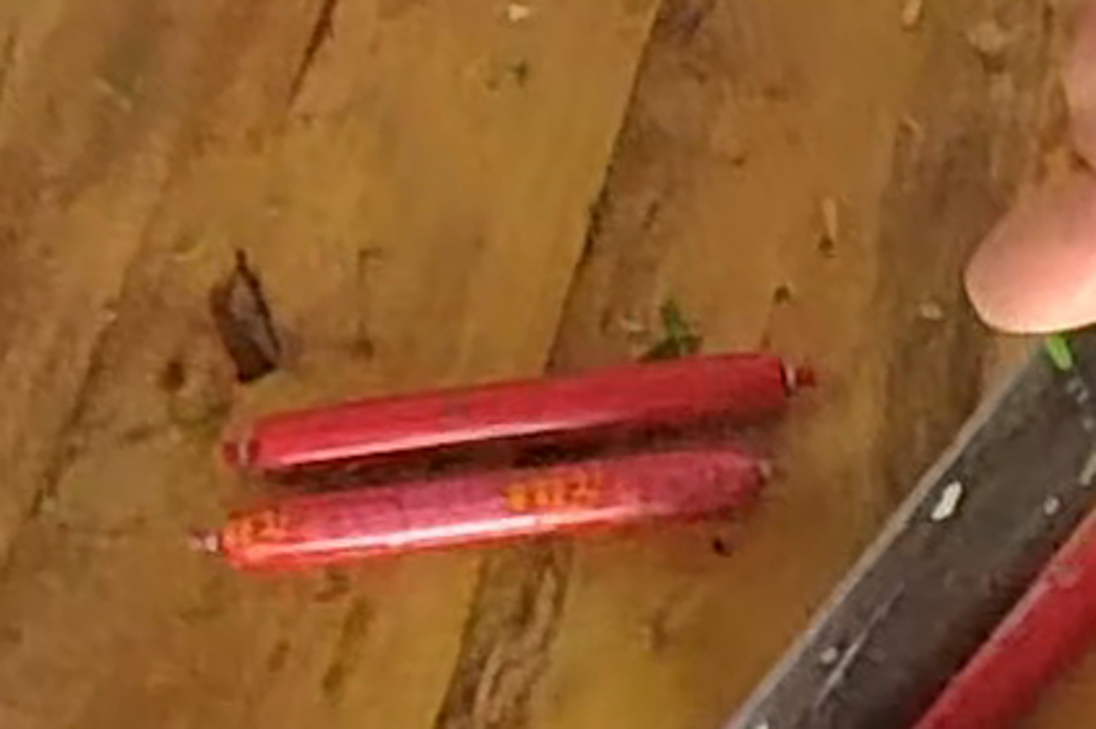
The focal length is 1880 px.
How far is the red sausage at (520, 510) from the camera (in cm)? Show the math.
Endpoints: (203, 540), (769, 471)
True size ≈ 13.9 cm
Size in the image = √((769 - 203)² + (540 - 471)²) = 570 px
Distance = focal length × true size / size in the image = 1880 × 13.9 / 570 = 45.8 cm
